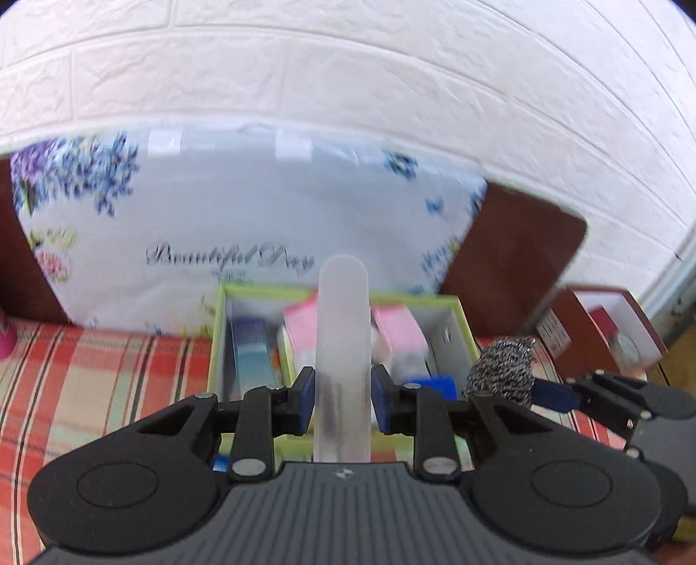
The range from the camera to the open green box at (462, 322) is 36.6 centimeters.
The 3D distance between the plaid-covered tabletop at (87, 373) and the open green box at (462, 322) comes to 46.5 centimeters.
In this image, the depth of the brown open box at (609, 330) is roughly 49.3 centimeters.
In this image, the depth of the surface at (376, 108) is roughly 23.9 centimeters.
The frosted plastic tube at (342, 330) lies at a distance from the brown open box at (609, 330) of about 64.9 centimeters.
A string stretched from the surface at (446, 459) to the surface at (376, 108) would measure 26.1 centimeters.
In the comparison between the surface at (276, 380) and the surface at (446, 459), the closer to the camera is the surface at (446, 459).
